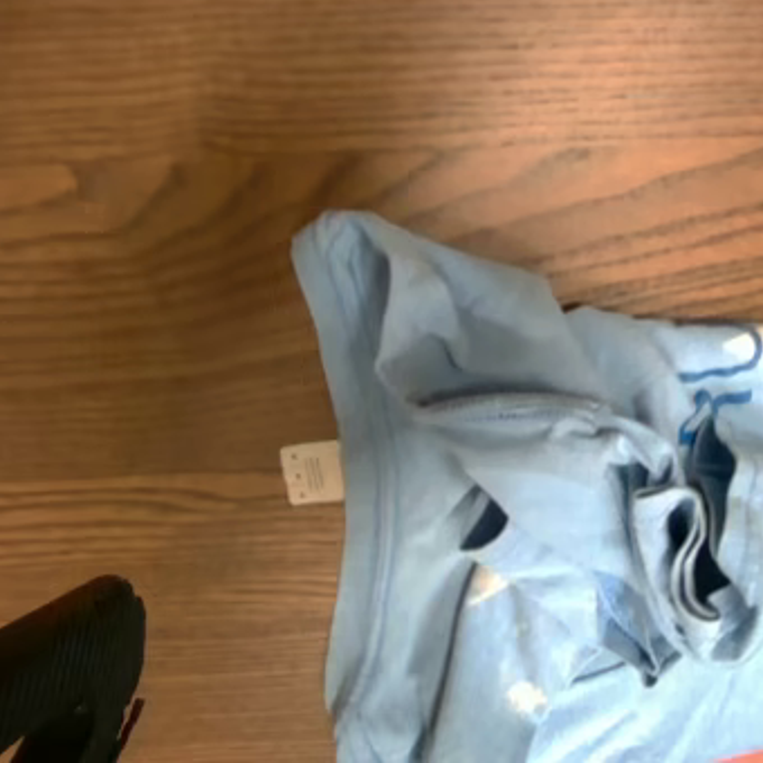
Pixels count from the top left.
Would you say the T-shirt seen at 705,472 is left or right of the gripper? Right
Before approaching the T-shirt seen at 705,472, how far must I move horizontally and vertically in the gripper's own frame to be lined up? Right 89 millimeters; down 96 millimeters
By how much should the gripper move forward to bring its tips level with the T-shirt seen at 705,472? Around 171 millimeters
